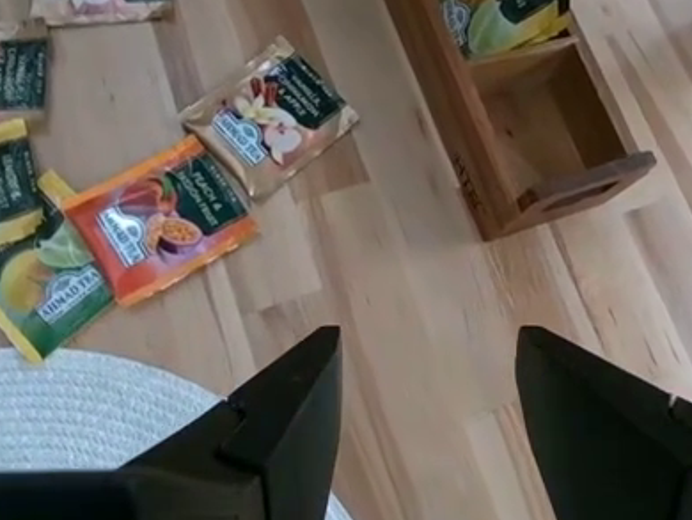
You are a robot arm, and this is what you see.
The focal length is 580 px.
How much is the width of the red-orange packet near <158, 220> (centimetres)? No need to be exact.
8

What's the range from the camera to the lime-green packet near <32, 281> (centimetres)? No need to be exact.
27

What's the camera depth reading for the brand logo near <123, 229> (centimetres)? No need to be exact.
29

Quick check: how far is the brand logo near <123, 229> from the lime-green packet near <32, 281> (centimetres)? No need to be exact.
5

